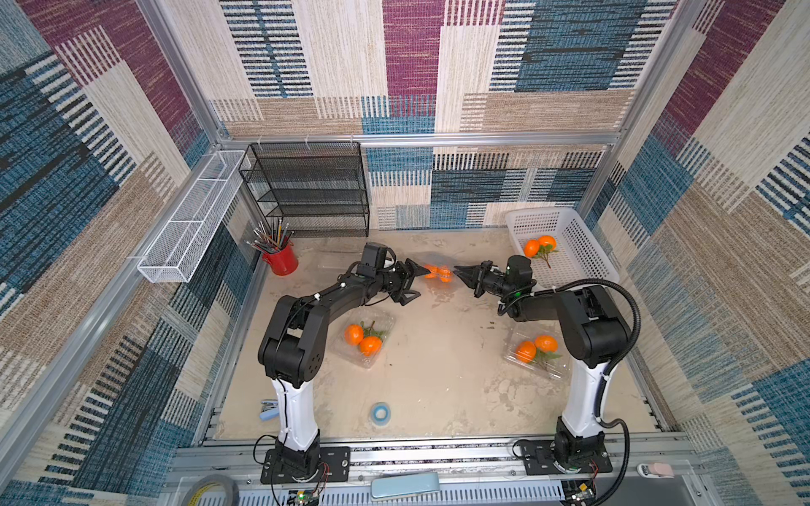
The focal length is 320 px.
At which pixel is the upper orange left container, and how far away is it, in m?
(354, 332), 0.899 m
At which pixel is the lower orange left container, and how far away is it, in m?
(369, 345), 0.880 m
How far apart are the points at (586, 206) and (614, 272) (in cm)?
30.6
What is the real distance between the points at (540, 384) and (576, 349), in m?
0.353
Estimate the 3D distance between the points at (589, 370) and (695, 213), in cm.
48.2
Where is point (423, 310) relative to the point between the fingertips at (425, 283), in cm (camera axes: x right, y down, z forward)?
0.0, 9.2, 7.9
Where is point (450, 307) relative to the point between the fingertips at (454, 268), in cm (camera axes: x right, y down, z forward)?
-0.3, 12.4, 6.3
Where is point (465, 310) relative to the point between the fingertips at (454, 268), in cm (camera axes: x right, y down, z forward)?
4.3, 13.4, 5.4
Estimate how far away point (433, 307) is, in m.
1.021
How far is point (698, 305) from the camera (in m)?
0.733
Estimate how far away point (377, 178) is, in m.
1.097
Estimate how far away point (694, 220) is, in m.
0.735
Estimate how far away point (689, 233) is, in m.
0.750
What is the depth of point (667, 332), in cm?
82.8
